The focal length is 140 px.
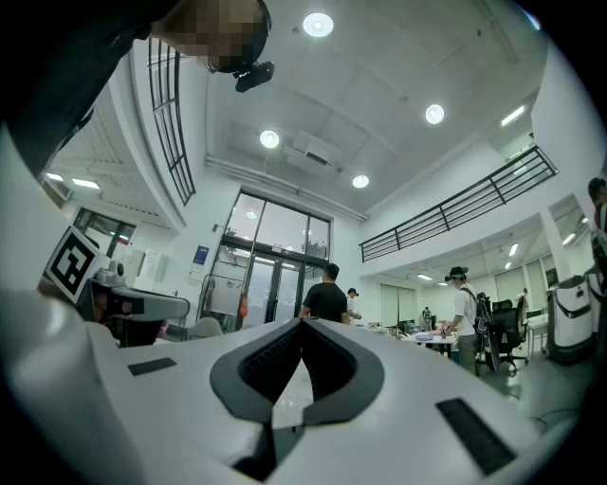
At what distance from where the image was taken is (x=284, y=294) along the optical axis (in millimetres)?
4128

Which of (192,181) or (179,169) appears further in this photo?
(192,181)

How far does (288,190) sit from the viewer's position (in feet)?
15.558

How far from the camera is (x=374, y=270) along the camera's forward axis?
469.0 centimetres

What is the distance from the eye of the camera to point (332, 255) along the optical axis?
4969 millimetres

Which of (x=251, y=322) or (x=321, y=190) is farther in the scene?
(x=321, y=190)

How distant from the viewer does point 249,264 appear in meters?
3.906

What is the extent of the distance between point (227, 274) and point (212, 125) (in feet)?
13.430

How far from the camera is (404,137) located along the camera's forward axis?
3.318m

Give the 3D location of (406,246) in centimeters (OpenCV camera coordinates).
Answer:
(308.2, -2.0, 378.3)

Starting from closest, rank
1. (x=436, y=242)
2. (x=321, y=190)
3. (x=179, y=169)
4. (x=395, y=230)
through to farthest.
1. (x=179, y=169)
2. (x=436, y=242)
3. (x=395, y=230)
4. (x=321, y=190)

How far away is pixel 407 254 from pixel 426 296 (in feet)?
15.019

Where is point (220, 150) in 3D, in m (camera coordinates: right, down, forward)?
(-2.811, -3.294, 3.905)

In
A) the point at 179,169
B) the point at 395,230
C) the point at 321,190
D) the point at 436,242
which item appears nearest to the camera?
the point at 179,169

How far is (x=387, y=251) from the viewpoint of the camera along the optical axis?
443.0 cm

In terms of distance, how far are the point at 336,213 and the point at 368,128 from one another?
10.540 feet

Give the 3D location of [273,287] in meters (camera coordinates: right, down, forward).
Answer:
(-0.878, 1.171, 4.054)

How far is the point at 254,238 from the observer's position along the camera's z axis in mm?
4174

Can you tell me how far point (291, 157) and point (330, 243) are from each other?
3205 millimetres

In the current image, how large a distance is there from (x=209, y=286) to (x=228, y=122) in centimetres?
477.9

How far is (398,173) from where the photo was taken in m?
4.348

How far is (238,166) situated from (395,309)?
8522mm

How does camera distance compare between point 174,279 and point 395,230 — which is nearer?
point 174,279
